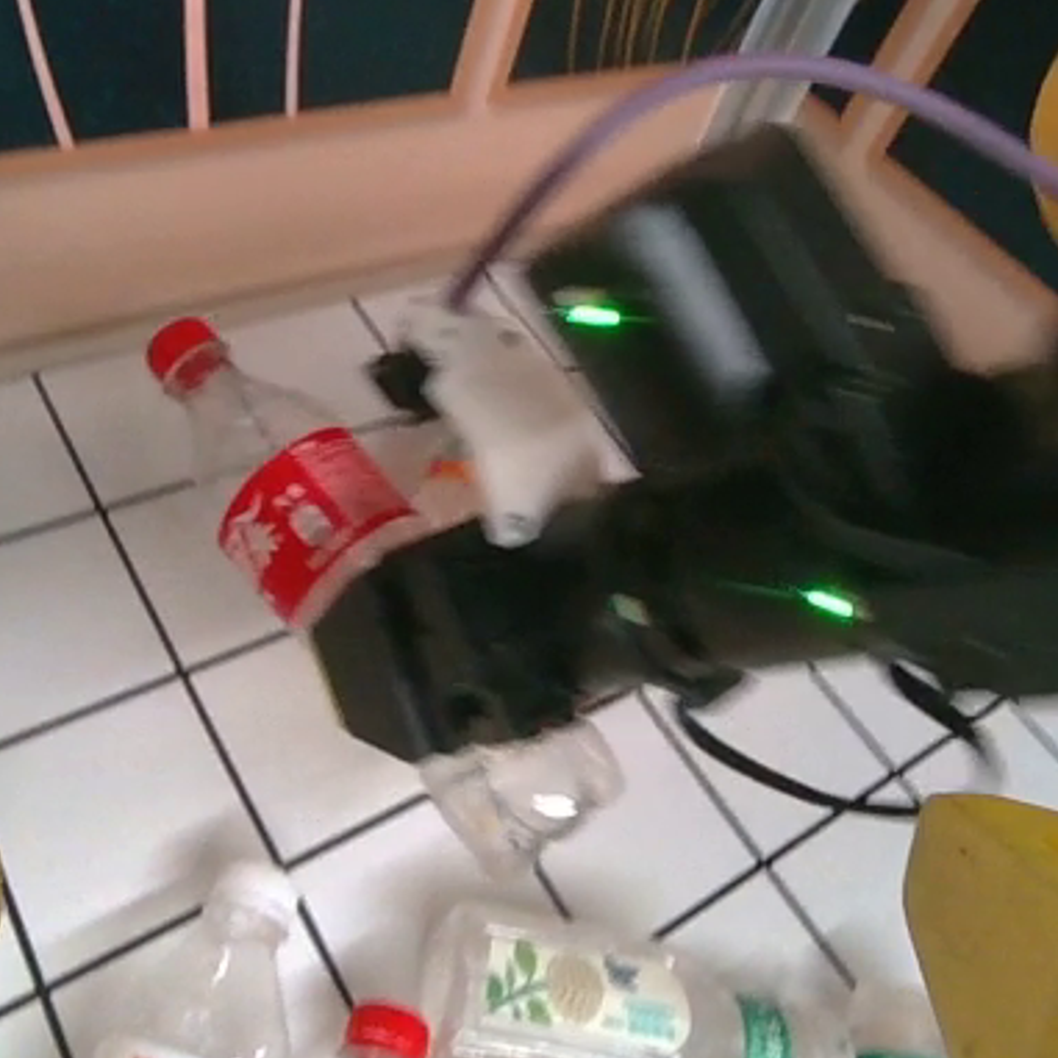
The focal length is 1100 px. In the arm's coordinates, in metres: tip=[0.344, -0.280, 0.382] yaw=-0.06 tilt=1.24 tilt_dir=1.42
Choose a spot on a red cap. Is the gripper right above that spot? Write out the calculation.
Red cap: at (390, 1028)
Spot straight below the gripper: below the image
Offset right in the image ≈ 0.064 m
Offset up in the image ≈ 0.077 m
Image right, in the arm's axes = (cos(yaw), sin(yaw)) = (cos(-0.06), sin(-0.06)) = (0.998, -0.060)
Image up, in the arm's axes = (-sin(yaw), cos(yaw)) = (0.060, 0.998)
Move = offset right · image right + offset up · image up = 0.064 · (0.998, -0.060) + 0.077 · (0.060, 0.998) = (0.068, 0.073) m
New position = tip + move = (0.344, -0.280) + (0.068, 0.073) = (0.412, -0.207) m
Length of the move = √(0.068² + 0.073²) = 0.100 m
Lined up (within 0.02 m)? 0.100 ≥ 0.02, so no
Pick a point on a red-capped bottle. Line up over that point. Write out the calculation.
Red-capped bottle: at (315, 509)
Spot straight below the gripper: below the image
Offset right in the image ≈ 0.008 m
Offset up in the image ≈ 0.205 m
Image right, in the arm's axes = (cos(yaw), sin(yaw)) = (cos(-0.06), sin(-0.06)) = (0.998, -0.060)
Image up, in the arm's axes = (-sin(yaw), cos(yaw)) = (0.060, 0.998)
Move = offset right · image right + offset up · image up = 0.008 · (0.998, -0.060) + 0.205 · (0.060, 0.998) = (0.020, 0.204) m
New position = tip + move = (0.344, -0.280) + (0.020, 0.204) = (0.364, -0.076) m
Length of the move = √(0.020² + 0.204²) = 0.205 m
Lined up before moving (within 0.02 m)? 0.205 ≥ 0.02, so no
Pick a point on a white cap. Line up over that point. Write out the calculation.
White cap: at (254, 884)
Spot straight below the gripper: below the image
Offset right in the image ≈ 0.012 m
Offset up in the image ≈ 0.122 m
Image right, in the arm's axes = (cos(yaw), sin(yaw)) = (cos(-0.06), sin(-0.06)) = (0.998, -0.060)
Image up, in the arm's axes = (-sin(yaw), cos(yaw)) = (0.060, 0.998)
Move = offset right · image right + offset up · image up = 0.012 · (0.998, -0.060) + 0.122 · (0.060, 0.998) = (0.019, 0.121) m
New position = tip + move = (0.344, -0.280) + (0.019, 0.121) = (0.363, -0.159) m
Length of the move = √(0.019² + 0.121²) = 0.122 m
Lined up before moving (within 0.02 m)? 0.122 ≥ 0.02, so no
